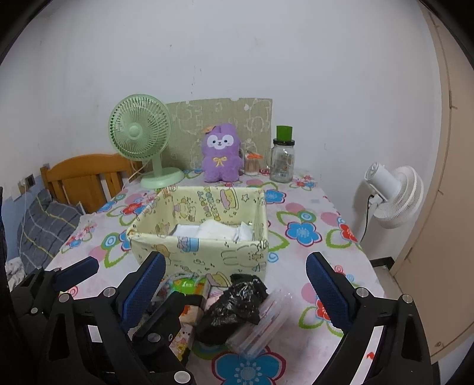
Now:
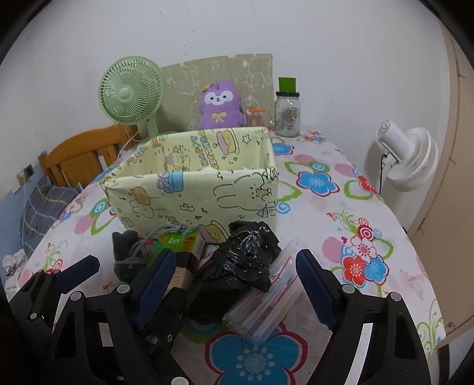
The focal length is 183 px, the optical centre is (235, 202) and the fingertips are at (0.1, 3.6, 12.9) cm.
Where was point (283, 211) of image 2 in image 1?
[272, 260]
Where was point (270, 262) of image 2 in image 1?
[260, 303]
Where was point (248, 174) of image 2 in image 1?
[247, 245]
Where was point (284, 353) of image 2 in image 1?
[269, 366]
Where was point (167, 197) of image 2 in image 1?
[184, 254]
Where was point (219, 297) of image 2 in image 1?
[223, 328]
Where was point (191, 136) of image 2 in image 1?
[198, 191]
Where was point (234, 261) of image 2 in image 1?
[234, 303]
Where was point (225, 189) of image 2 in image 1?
[230, 254]
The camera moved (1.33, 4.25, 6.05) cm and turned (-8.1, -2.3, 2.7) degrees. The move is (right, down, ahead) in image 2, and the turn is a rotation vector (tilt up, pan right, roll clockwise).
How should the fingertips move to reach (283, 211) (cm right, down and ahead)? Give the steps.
Match in image 1: (272, 260)
Lens distortion: too large to triangulate
Depth by eye ≈ 25.8 cm
Right of the camera = (x - centre x) * depth / focal length = (283 - 235) * 25.8 / 183 = 6.8 cm
Down from the camera = (y - centre y) * depth / focal length = (211 - 202) * 25.8 / 183 = 1.3 cm
Offset = (right, down, depth) - fingertips = (6.8, 1.3, 25.8) - (0.1, 3.6, 12.9) = (6.7, -2.3, 12.9) cm
Between the fingers? no
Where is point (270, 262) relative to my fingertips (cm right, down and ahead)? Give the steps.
Match in image 1: (260, 303)
Lens distortion: too large to triangulate
Depth by eye ≈ 16.3 cm
Right of the camera ≈ 3.3 cm
Down from the camera ≈ 5.6 cm
Offset = (right, down, depth) - fingertips = (3.3, 5.6, 16.3) - (0.1, 3.6, 12.9) = (3.2, 2.0, 3.4) cm
Between the fingers? no
